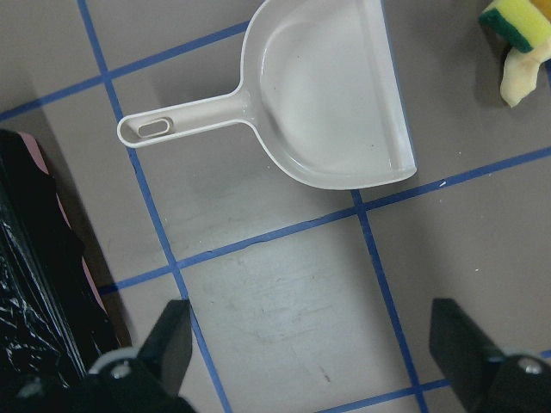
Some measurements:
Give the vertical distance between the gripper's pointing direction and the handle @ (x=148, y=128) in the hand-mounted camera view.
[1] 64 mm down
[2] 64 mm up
[2]
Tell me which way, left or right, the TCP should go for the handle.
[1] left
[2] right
[1]
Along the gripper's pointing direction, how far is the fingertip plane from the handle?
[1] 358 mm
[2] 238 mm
[2]
